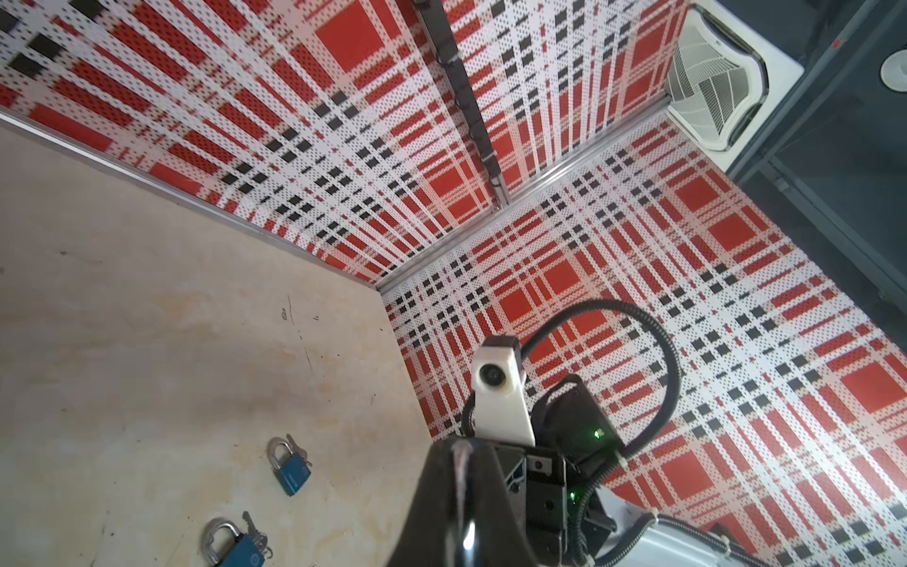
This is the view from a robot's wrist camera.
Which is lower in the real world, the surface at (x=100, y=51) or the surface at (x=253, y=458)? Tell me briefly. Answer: It's the surface at (x=253, y=458).
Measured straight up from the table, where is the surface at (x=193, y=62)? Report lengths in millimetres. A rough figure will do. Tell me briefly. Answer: Its height is 156 mm.
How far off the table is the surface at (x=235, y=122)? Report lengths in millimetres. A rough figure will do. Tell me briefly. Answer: It's 124 mm up.
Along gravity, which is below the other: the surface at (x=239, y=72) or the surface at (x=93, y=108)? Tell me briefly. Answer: The surface at (x=93, y=108) is lower.
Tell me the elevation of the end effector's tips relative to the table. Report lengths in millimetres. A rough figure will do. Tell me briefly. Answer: The drop is 333 mm.
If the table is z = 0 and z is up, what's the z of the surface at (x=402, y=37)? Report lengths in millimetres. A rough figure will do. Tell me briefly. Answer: Its height is 395 mm.
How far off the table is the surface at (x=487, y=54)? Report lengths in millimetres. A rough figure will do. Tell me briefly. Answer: It's 505 mm up.
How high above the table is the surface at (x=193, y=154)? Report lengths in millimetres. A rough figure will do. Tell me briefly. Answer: It's 38 mm up.
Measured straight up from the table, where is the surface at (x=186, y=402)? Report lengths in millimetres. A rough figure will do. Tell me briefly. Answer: Its height is 0 mm.
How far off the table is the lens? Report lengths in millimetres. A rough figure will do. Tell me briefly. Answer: It's 375 mm up.
